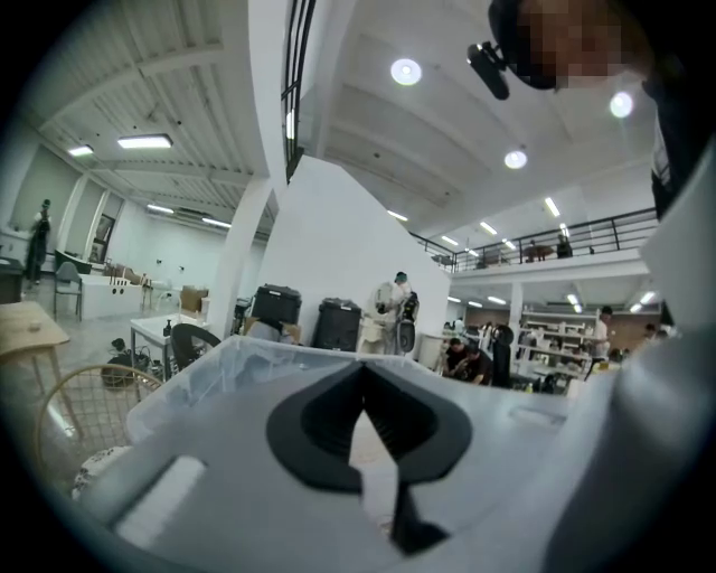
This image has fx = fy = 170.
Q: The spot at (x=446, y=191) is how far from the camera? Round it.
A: ~612 centimeters.
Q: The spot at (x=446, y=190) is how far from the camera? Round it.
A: ~608 centimeters.
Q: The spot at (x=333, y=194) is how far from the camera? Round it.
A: ~308 centimeters.
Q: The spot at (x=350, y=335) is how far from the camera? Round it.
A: ~224 centimeters.
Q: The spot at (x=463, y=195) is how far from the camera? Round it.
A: ~617 centimeters.
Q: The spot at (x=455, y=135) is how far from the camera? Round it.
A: ~377 centimeters.
